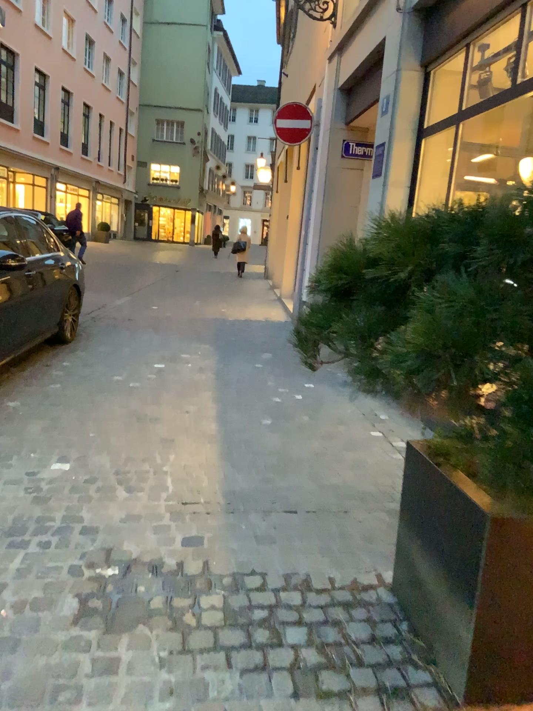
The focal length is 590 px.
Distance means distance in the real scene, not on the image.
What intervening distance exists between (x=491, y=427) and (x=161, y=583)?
4.62 feet

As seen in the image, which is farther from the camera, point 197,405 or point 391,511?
point 197,405

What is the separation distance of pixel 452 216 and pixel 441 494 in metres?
0.83

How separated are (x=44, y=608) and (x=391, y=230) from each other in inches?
65.8

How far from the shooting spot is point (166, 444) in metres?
3.58

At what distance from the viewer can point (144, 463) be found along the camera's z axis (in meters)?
3.26

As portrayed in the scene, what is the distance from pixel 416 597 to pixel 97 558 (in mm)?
1209

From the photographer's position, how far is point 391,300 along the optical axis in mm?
1669

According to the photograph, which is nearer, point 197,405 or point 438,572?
point 438,572

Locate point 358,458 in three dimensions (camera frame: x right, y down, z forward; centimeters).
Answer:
(56, 66, 353)

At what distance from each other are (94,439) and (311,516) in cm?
154

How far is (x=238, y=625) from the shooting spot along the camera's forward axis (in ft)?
6.50

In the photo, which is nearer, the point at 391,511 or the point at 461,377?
the point at 461,377

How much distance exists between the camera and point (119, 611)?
6.56 feet

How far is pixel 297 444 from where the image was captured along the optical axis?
3.73m

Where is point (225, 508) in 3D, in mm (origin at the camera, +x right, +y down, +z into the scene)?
(-192, 760, 2789)

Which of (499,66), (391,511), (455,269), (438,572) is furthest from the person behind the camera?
(499,66)

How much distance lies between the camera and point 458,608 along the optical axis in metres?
1.68

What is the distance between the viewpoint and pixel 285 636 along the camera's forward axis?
6.36 ft

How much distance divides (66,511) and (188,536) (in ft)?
1.97

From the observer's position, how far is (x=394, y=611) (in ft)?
6.87

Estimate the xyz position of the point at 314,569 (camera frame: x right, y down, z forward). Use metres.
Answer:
(0.19, 0.87, 2.32)

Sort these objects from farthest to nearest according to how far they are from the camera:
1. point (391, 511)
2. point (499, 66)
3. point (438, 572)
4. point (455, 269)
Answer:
point (499, 66)
point (391, 511)
point (438, 572)
point (455, 269)
